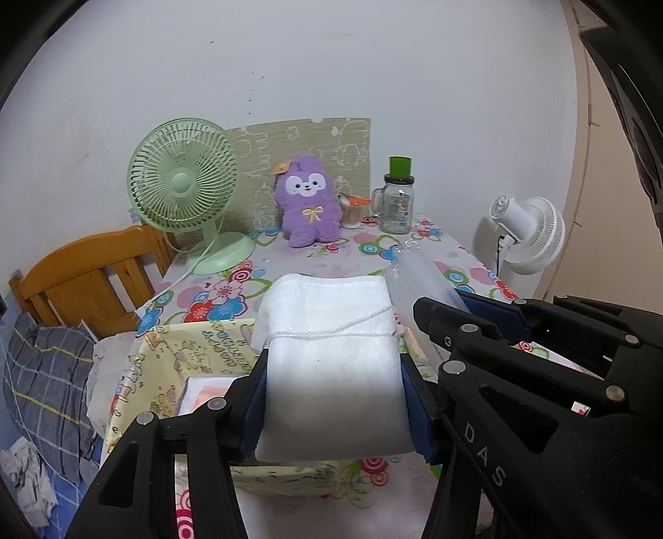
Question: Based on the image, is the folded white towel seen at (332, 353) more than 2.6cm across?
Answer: Yes

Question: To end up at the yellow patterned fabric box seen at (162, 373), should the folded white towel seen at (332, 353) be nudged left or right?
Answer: Left

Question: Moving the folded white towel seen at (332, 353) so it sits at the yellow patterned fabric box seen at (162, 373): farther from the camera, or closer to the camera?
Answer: Farther

